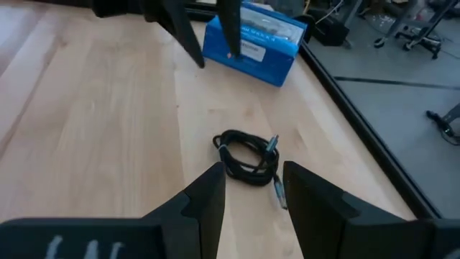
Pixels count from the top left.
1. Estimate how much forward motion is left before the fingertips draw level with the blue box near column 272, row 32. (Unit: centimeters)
Something like 37.1 centimeters.
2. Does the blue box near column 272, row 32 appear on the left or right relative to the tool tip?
I'd say right.
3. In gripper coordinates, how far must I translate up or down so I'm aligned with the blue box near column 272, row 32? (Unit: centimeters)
You'd move 7.5 centimeters up.
